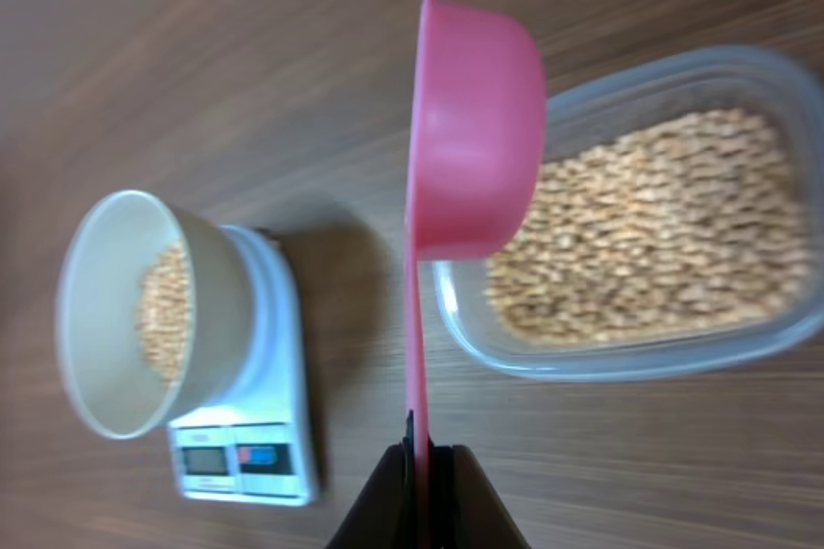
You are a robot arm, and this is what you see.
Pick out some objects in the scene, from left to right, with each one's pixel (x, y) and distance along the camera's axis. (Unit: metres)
- white bowl: [107, 381]; 0.384 m
- white digital kitchen scale: [252, 442]; 0.382 m

